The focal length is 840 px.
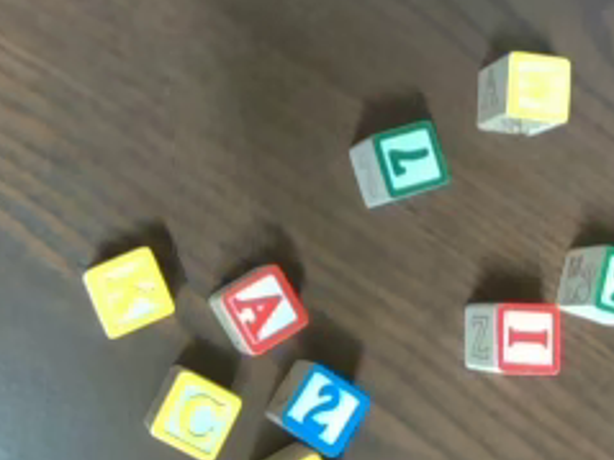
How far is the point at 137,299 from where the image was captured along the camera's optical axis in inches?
13.42

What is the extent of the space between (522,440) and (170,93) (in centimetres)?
23.4

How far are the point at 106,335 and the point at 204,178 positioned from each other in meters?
0.08

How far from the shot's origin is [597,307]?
0.40 m

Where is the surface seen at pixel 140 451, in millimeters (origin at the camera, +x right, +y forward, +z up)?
(-75, 365, -98)

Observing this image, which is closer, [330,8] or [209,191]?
[209,191]

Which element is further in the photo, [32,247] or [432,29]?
[432,29]

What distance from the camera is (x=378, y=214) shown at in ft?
1.33

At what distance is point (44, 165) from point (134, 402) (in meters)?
0.11

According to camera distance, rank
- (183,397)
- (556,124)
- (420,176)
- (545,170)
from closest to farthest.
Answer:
1. (183,397)
2. (420,176)
3. (556,124)
4. (545,170)

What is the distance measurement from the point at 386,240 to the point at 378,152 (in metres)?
0.05

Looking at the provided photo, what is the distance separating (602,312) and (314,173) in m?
0.14

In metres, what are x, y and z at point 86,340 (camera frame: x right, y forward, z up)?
(-0.099, 0.363, -0.049)

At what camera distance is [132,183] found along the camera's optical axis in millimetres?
375

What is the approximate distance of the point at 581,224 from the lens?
1.428ft

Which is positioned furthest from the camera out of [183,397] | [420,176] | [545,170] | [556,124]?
[545,170]

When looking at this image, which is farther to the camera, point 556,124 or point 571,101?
point 571,101

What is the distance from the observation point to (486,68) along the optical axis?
1.388 feet

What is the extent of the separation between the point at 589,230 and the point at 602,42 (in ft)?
0.32

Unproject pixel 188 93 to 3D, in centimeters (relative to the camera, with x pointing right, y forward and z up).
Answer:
(-5.6, 38.6, 6.4)

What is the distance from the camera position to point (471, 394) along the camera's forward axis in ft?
1.35

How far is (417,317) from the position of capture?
407mm

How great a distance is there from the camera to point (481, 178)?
42.3 cm
